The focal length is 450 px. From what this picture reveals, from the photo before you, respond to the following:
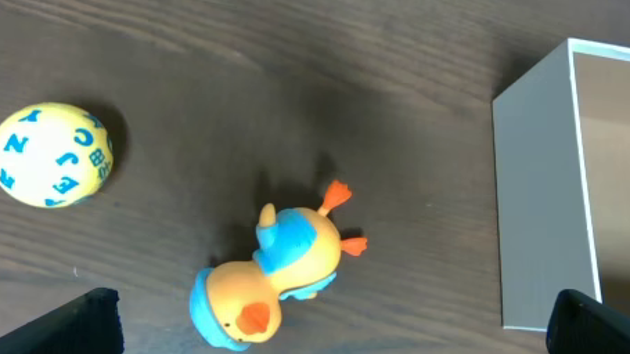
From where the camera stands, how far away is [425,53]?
1.267ft

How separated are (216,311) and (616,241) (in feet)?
1.04

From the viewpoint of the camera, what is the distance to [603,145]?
0.38 metres

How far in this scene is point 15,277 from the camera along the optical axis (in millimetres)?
293

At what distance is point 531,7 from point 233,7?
11.11 inches

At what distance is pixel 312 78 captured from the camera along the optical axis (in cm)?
36.3

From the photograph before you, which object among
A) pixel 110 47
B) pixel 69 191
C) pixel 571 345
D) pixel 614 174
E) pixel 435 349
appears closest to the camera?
pixel 571 345

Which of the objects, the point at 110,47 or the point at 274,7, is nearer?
the point at 110,47

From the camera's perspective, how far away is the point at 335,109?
1.176 feet

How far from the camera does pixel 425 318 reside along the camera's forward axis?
32.4cm

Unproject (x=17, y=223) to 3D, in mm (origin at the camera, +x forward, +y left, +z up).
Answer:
(301, 195, -30)

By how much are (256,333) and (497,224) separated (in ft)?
0.67

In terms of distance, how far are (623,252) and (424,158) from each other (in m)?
0.18

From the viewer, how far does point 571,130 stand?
0.27 m

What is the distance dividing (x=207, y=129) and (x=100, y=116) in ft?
0.25

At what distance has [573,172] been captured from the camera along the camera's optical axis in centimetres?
26.6

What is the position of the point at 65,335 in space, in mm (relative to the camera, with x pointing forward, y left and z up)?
(80, 43, -27)

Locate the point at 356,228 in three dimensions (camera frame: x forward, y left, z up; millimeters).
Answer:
(335, -31, -38)

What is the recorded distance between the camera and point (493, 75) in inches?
15.38

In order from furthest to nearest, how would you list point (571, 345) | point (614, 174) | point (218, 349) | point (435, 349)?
point (614, 174), point (435, 349), point (218, 349), point (571, 345)

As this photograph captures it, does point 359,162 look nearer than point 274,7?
Yes

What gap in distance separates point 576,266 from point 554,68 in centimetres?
13.3

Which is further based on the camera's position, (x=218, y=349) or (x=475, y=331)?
(x=475, y=331)
